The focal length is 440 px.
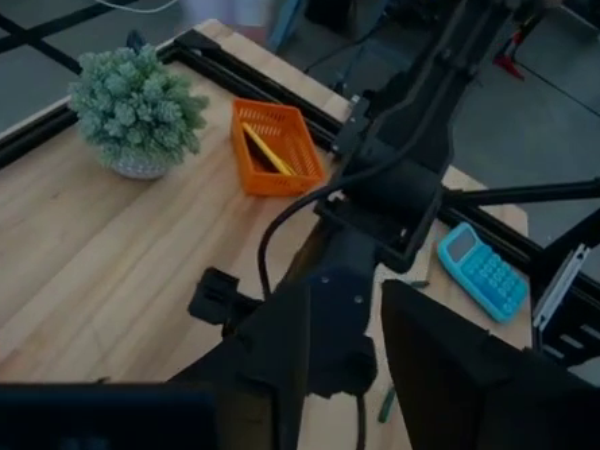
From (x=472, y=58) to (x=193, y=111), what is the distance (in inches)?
12.30

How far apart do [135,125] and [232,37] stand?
1.539 ft

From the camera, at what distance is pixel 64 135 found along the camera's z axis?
0.560 meters

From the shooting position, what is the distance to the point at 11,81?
1690mm

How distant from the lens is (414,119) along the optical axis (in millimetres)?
320

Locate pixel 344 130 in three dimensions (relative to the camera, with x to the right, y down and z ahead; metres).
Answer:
(0.079, -0.169, 0.777)

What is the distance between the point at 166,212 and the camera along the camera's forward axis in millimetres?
549

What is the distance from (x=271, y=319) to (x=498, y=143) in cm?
330.1

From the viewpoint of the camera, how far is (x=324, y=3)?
3068 millimetres

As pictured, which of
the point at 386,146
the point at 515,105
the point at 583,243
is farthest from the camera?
the point at 515,105

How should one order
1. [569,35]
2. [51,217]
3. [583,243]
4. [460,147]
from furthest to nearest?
[569,35], [460,147], [583,243], [51,217]

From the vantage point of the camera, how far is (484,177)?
2.643 metres

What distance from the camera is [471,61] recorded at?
1.092 ft

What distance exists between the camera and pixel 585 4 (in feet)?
16.366

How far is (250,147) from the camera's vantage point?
2.187 feet

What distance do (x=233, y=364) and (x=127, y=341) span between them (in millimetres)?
415

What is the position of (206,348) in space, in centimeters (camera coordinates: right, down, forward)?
(-9.8, 13.0, 46.2)

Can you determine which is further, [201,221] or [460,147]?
[460,147]

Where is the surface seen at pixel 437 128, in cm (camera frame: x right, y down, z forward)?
(10.2, -7.2, 32.2)

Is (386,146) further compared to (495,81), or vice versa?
(495,81)

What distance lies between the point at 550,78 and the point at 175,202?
465.3 cm

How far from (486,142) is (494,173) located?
1.097 feet

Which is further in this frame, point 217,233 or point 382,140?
point 217,233
